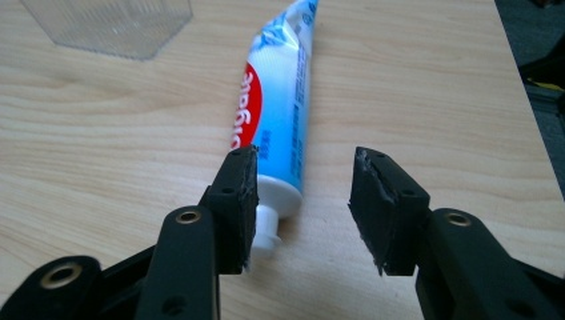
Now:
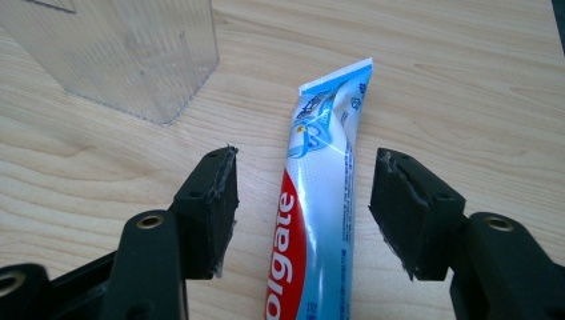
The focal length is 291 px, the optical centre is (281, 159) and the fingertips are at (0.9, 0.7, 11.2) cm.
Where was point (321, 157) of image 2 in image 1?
[277, 50]
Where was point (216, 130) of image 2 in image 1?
[190, 61]
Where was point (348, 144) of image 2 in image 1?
[301, 45]
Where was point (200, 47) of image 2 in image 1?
[177, 7]
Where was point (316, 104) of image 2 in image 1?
[273, 21]
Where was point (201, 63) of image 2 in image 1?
[178, 18]
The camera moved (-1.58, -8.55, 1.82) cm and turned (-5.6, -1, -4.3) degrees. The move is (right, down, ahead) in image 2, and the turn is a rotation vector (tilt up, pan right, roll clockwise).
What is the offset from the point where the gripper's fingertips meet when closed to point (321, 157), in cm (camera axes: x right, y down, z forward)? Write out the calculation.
In image 1: (277, 50)
Lens distortion: small
Without the rotation = (277, 50) rotated by (5.6, 1, 4.3) degrees = (292, 16)
Disparity in y = 16 - 157 = -141 px
Pixels from centre = 16 - 159 = -143 px
Depth = (focal length * move down - pixels from centre * move ahead) / disparity = (291 * (-8.55) - (-143) * 1.82) / (-141) = (-2488.05 - (-260.26)) / (-141) = -2227.79 / (-141) = 15.8 cm
Right of the camera = (x - centre x) * depth / focal length = (321 - 281) * 15.8 / 291 = 2.2 cm
Down from the camera = (y - centre y) * depth / focal length = (157 - 159) * 15.8 / 291 = -0.1 cm
From the fingertips = (right, down, depth) - fingertips = (2.2, -0.1, 15.8) - (0.9, 0.7, 11.2) = (1.3, -0.8, 4.6) cm
Would the fingertips close on that exact spot? no
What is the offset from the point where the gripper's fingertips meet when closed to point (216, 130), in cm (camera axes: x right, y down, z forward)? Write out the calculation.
In image 1: (190, 61)
Lens distortion: small
Without the rotation = (190, 61) rotated by (5.6, 1, 4.3) degrees = (201, 22)
Disparity in y = 22 - 130 = -108 px
Pixels from centre = 22 - 159 = -137 px
Depth = (focal length * move down - pixels from centre * move ahead) / disparity = (291 * (-8.55) - (-137) * 1.82) / (-108) = (-2488.05 - (-249.34)) / (-108) = -2238.71 / (-108) = 20.7 cm
Right of the camera = (x - centre x) * depth / focal length = (216 - 281) * 20.7 / 291 = -4.6 cm
Down from the camera = (y - centre y) * depth / focal length = (130 - 159) * 20.7 / 291 = -2.1 cm
From the fingertips = (right, down, depth) - fingertips = (-4.6, -2.1, 20.7) - (0.9, 0.7, 11.2) = (-5.5, -2.8, 9.5) cm
Would the fingertips close on that exact spot? no
